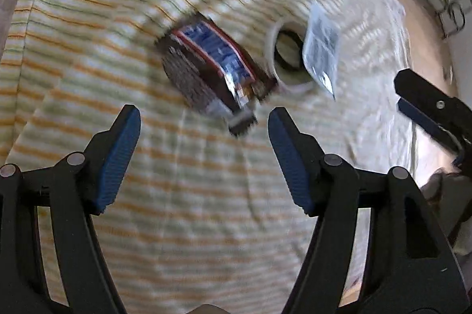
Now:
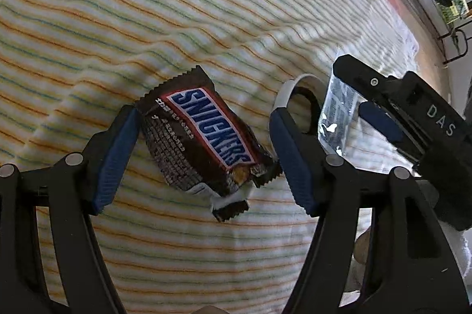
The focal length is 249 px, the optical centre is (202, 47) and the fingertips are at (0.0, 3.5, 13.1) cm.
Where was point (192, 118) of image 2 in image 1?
[201, 48]
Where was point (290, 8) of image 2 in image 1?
out of view
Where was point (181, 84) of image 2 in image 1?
[189, 23]
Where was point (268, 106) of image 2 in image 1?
[258, 44]
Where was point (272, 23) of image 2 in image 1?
out of view
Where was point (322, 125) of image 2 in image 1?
[308, 63]
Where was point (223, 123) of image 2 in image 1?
[225, 47]
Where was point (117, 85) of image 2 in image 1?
[142, 23]
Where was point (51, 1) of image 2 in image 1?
out of view
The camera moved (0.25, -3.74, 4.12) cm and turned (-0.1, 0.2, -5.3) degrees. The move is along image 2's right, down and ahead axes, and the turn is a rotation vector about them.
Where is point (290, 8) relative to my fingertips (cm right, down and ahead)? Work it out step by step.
Same point in image 1: out of view, so can't triangulate
Estimated depth ≈ 19.5 cm
Right of the camera ≈ 7.3 cm
Down from the camera ≈ -3.2 cm
From the fingertips = (right, down, depth) − fingertips = (7.3, -3.2, 19.5) − (0.0, 3.5, 13.1) = (7.3, -6.7, 6.4) cm
Between the fingers? no
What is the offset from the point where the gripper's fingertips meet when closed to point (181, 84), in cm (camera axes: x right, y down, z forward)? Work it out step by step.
Same point in image 1: (189, 23)
Lens distortion: small
With the camera's turn undone = (189, 23) rotated by (0.1, -0.2, 5.3) degrees = (190, 21)
Parallax in y = 21 − 84 = -63 px
Pixels from centre = 21 − 47 = -26 px
Depth = (focal length × move down − pixels from centre × move ahead) / parallax = (249 × (-3.74) − (-26) × 4.12) / (-63) = (-931.26 − (-107.12)) / (-63) = -824.14 / (-63) = 13.1 cm
Right of the camera = (x − centre x) × depth / focal length = (181 − 202) × 13.1 / 249 = -1.1 cm
Down from the camera = (y − centre y) × depth / focal length = (84 − 47) × 13.1 / 249 = 1.9 cm
From the fingertips = (right, down, depth) − fingertips = (-1.1, 1.9, 13.1) − (0.0, 3.5, 13.1) = (-1.1, -1.6, 0.0) cm
Between the fingers? maybe
